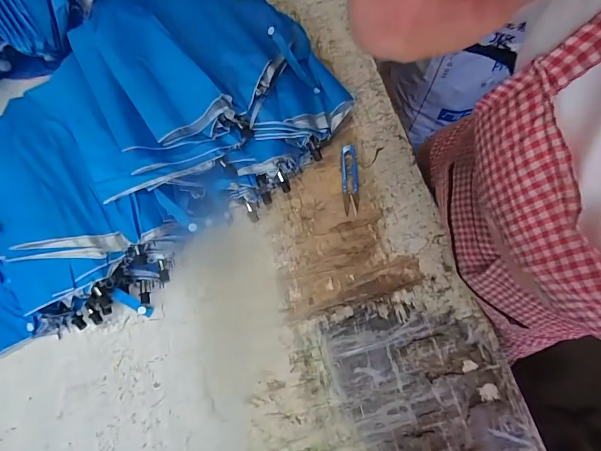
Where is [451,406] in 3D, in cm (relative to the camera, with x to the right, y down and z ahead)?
(20.7, 24.7, 47.1)

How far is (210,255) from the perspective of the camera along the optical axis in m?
0.519

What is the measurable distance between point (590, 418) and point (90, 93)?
1.538m

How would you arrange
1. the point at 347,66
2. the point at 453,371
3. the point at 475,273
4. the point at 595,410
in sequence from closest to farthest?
the point at 475,273 → the point at 453,371 → the point at 347,66 → the point at 595,410

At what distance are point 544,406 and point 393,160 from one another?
1.109 metres

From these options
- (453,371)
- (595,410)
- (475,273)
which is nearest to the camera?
(475,273)

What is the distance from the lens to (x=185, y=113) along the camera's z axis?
1.656 feet

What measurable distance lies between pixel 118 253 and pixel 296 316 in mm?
264

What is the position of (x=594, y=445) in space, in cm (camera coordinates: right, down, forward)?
(86.1, 64.3, 100.5)

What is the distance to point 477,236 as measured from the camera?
1.370 feet

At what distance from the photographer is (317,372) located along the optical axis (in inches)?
19.33

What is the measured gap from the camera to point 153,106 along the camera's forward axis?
0.506m

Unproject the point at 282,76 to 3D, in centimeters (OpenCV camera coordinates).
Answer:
(-3.0, -24.3, 56.1)

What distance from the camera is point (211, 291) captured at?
0.518 metres

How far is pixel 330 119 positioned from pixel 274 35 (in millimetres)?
165

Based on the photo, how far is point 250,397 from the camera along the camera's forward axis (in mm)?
487

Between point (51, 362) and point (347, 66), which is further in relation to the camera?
point (347, 66)

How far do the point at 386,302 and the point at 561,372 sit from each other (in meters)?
1.075

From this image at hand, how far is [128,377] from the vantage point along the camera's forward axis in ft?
1.635

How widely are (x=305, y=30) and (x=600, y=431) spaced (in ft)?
4.516

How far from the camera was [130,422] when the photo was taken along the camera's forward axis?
483 millimetres

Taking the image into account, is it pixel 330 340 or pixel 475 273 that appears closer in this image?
pixel 475 273
